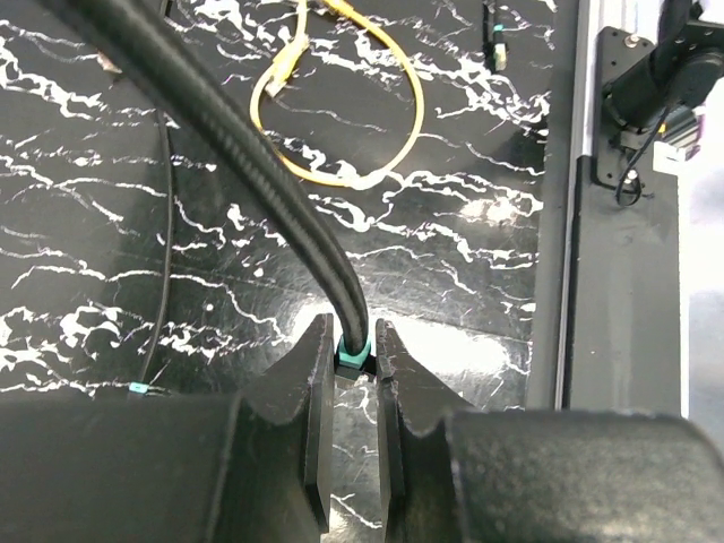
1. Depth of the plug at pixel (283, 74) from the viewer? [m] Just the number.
0.41
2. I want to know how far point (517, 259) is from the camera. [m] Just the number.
0.43
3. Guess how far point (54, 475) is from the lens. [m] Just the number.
0.03
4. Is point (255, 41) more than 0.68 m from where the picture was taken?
Nope
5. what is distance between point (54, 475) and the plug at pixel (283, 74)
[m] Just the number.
0.43
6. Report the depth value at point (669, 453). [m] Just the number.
0.03
